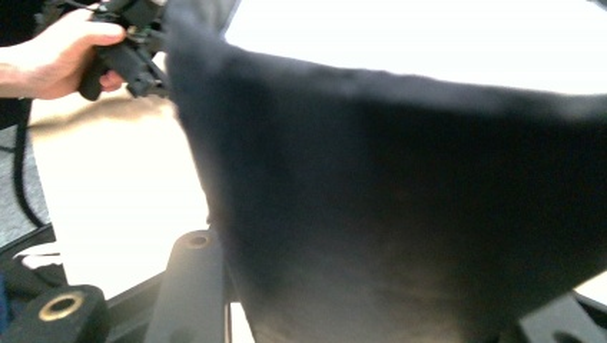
Input: So how far away from us is the spot at pixel column 86, row 103 in this picture in meters? Digits only.
Output: 0.390
Input: Please determine how far apart the spot at pixel column 83, row 50 and the spot at pixel column 37, row 252 are. I need it in meters. Digits only.
Output: 0.218
Input: Which is farther from the spot the photo was taken from, the spot at pixel column 165, row 200 or the spot at pixel column 37, row 252?
Output: spot at pixel column 37, row 252
Input: depth from camera for the spot at pixel column 105, row 52
I need it in meters. Digits only.
Output: 0.312
Input: Where along the depth axis is the spot at pixel column 159, row 152, counting from the camera in meters? Digits only.
Output: 0.322
